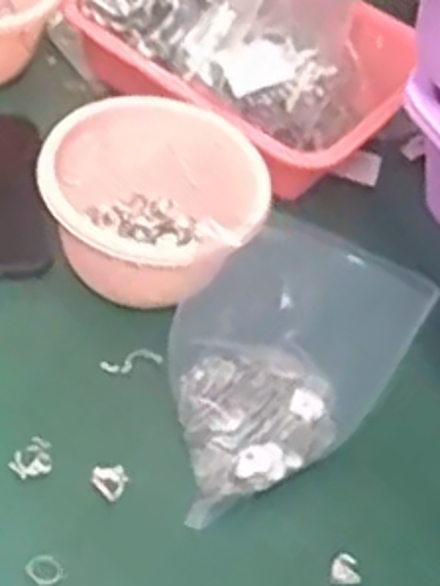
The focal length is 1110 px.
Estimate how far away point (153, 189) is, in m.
0.703
